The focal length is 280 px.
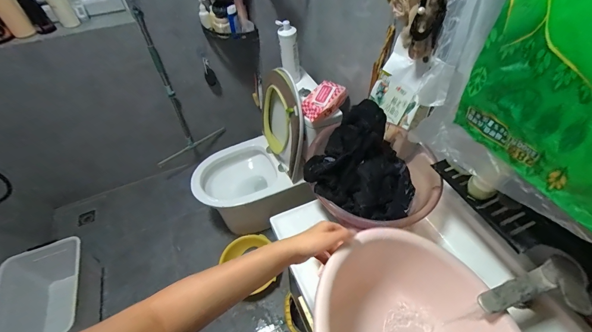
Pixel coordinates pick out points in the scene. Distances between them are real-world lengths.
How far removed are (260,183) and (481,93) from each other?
1253 mm

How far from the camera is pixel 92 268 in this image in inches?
56.44

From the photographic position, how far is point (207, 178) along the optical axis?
1399 mm

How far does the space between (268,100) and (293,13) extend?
0.379m

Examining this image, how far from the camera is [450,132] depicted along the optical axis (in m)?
0.561

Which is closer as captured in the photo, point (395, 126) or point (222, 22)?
point (395, 126)

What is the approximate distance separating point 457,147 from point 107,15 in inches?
59.27

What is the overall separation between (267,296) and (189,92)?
3.888ft

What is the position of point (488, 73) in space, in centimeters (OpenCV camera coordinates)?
(29.6, -14.2, 43.2)

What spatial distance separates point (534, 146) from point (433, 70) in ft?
0.670

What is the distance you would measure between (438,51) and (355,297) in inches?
19.72

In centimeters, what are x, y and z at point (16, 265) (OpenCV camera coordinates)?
(-120.6, 43.1, 121.7)

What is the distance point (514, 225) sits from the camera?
585 millimetres

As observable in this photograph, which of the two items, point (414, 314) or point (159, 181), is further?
point (159, 181)

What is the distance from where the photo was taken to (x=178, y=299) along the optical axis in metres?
0.387

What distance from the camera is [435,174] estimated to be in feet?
2.312

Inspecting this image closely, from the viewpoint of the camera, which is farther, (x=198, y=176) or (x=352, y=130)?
(x=198, y=176)

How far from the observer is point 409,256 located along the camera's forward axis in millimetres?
565

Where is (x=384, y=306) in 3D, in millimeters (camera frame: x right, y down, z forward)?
(185, 294, 587)

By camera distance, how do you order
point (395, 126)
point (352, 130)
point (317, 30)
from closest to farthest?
point (352, 130) → point (395, 126) → point (317, 30)

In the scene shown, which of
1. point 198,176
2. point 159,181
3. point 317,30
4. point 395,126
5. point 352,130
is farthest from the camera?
point 159,181

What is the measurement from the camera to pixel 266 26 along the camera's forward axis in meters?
1.251

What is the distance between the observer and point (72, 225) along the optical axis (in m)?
1.574
